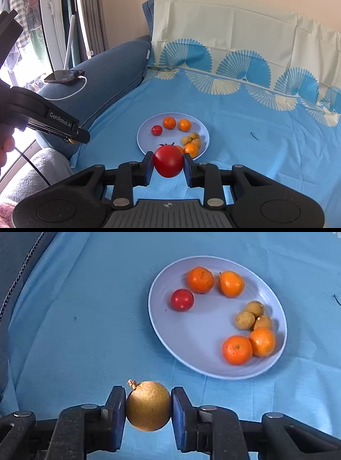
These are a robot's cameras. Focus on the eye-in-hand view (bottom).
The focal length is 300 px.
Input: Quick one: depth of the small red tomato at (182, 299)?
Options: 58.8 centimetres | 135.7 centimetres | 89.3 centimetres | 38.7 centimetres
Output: 38.7 centimetres
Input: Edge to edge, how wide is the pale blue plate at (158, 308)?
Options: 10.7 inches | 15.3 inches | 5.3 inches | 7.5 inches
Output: 7.5 inches
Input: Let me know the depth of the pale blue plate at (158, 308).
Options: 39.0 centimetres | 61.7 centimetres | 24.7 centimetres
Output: 39.0 centimetres
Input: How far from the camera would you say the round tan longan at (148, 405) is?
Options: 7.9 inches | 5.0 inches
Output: 5.0 inches
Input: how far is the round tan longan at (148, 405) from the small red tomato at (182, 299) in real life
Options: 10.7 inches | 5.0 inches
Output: 10.7 inches
